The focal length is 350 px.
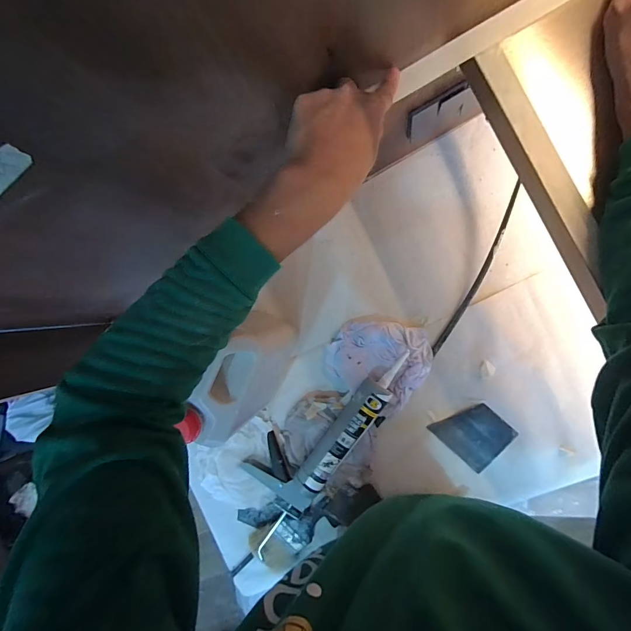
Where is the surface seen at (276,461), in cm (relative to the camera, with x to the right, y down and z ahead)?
(-7.0, 26.3, 63.6)

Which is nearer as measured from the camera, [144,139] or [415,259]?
[144,139]

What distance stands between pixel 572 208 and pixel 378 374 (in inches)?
14.47

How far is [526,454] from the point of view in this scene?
1.928 ft

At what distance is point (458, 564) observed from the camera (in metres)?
0.269

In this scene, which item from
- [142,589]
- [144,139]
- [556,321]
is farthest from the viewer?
[556,321]

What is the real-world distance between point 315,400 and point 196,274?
1.379ft

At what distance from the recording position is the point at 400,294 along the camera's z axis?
62.7cm

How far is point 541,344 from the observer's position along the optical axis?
22.84 inches

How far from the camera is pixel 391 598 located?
0.258 metres

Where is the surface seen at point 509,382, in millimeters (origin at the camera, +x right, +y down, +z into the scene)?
(326, 113, 592)

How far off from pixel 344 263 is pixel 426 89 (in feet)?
0.933

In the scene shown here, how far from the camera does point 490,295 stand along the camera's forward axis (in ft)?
1.950

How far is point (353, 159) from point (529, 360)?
480mm

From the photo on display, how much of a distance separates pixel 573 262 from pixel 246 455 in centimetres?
59.8

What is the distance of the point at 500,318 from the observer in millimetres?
594

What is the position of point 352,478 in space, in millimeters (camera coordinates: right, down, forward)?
(66, 288, 623)

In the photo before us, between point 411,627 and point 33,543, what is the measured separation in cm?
24.0

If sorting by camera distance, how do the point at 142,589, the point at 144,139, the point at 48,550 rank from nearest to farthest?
the point at 48,550 → the point at 142,589 → the point at 144,139

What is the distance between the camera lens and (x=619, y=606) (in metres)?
0.190

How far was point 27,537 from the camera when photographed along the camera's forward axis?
0.681 feet

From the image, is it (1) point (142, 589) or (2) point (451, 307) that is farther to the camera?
(2) point (451, 307)
